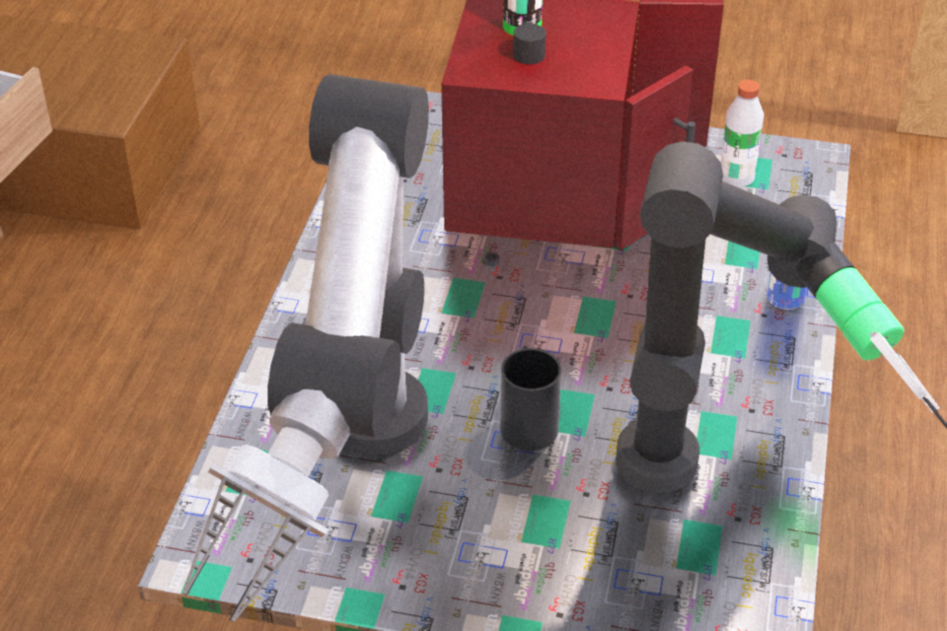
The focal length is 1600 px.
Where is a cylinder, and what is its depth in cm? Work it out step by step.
Pixel: (529, 43)
Edges: (529, 24), (529, 63)
Span in the image = 63 - 24 = 39 px
True span ≈ 5.4 cm
Depth = focal length × true span / span in the image = 1600 × 5.4 / 39 = 221.5 cm
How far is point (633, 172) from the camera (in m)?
2.230
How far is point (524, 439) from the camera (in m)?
2.019
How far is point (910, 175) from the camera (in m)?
3.472
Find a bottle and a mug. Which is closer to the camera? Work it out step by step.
Bottle: at (742, 136), depth ≈ 236.4 cm
Mug: at (526, 406), depth ≈ 197.8 cm
Depths: 197.8 < 236.4
Closer: mug
